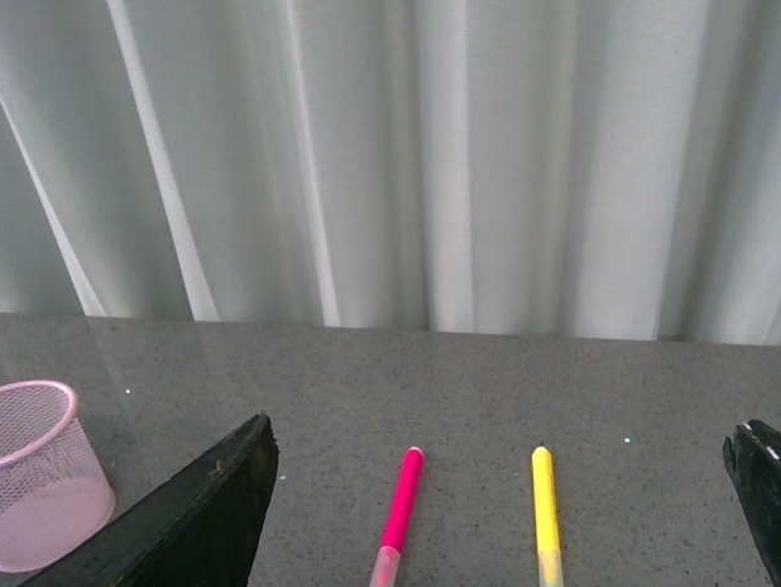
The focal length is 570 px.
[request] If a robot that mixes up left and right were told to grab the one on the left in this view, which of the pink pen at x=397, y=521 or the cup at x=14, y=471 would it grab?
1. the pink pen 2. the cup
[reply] 1.
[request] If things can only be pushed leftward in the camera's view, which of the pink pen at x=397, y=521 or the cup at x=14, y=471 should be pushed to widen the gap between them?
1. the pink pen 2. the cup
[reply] 2.
